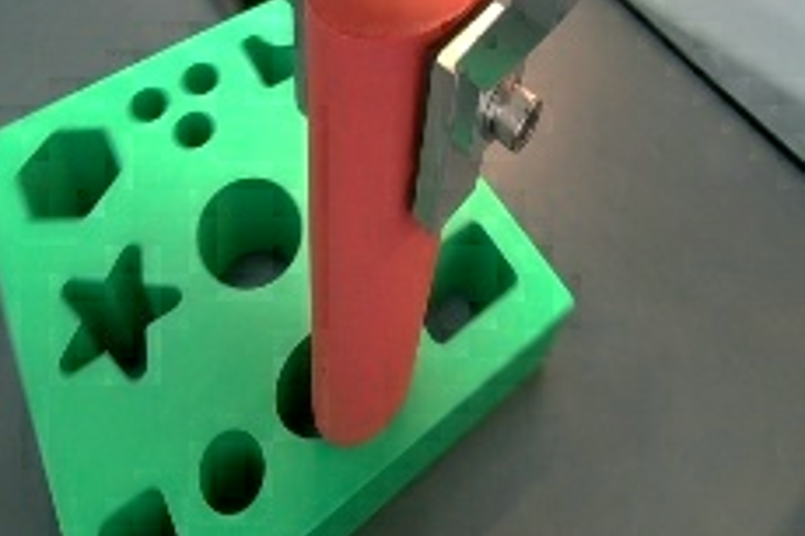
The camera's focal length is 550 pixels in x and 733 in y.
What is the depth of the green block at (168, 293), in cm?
25.7
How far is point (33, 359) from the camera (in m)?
0.24
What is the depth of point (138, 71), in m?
0.33
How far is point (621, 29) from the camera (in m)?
0.44
